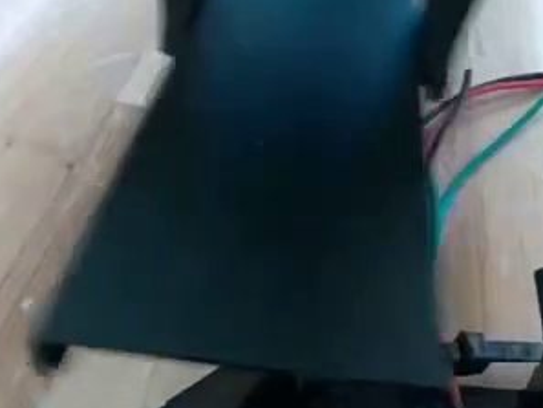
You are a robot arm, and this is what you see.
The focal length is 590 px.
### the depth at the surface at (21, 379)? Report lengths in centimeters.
Approx. 12.9 centimeters.

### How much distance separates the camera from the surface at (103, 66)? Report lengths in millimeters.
Approx. 200 millimeters.

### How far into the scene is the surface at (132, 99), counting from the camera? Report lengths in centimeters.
Approx. 18.9 centimeters.

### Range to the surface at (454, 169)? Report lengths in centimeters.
Approx. 17.2 centimeters.

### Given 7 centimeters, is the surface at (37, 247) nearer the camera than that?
No.

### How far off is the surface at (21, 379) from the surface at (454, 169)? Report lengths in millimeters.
Approx. 123 millimeters.

